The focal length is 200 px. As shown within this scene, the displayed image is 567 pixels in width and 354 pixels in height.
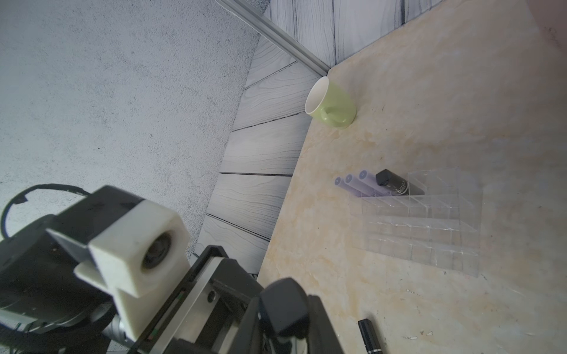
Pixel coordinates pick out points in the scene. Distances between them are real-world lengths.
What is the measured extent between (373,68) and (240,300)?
517mm

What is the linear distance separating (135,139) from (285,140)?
41.8cm

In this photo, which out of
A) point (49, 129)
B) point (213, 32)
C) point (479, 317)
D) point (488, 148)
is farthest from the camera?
point (213, 32)

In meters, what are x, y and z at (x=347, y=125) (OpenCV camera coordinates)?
(0.158, -0.138, 0.467)

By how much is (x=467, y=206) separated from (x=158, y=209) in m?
0.32

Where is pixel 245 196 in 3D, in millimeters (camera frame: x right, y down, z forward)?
(-115, 24, 648)

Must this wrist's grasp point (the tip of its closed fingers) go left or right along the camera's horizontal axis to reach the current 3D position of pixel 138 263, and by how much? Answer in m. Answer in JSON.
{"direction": "left", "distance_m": 0.058}

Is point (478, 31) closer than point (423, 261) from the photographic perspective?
No

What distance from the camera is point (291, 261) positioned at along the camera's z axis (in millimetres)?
514

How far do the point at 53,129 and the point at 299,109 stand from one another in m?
0.62

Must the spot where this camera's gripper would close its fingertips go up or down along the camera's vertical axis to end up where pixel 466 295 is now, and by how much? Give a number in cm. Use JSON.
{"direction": "down", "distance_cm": 5.8}

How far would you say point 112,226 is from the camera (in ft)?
0.24

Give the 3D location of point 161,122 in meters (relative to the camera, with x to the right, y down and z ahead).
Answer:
(-0.317, -0.164, 0.526)

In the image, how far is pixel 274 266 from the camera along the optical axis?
1.914 feet

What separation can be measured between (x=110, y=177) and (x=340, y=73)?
662 millimetres

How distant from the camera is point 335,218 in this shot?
0.42 metres

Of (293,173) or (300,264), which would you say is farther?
(293,173)

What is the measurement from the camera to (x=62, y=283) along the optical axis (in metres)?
0.12

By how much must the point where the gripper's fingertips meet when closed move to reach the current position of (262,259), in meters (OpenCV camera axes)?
(-0.063, 0.182, 0.610)

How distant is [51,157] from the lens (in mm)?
445

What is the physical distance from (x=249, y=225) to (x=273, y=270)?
162mm

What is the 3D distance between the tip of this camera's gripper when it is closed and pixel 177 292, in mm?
76

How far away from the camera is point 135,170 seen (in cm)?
51.5

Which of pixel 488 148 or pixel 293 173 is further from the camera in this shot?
pixel 293 173

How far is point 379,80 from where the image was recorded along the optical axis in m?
0.42

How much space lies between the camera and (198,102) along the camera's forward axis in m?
0.56

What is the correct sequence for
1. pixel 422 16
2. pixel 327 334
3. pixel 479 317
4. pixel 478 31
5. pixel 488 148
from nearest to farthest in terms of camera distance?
pixel 327 334
pixel 479 317
pixel 488 148
pixel 478 31
pixel 422 16
